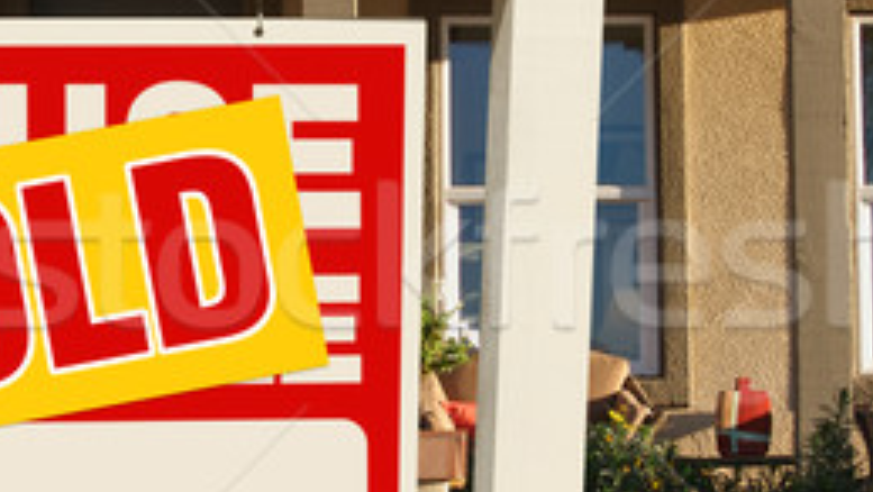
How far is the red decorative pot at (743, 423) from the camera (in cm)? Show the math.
Edge pixels: (743, 376), (743, 460)
Real size ≈ 40.4 cm
Size in pixels = 460 - 376 = 84 px
Focal length ≈ 1900 px
Distance = focal length × real size / size in pixels = 1900 × 40.4 / 84 = 913.8 cm
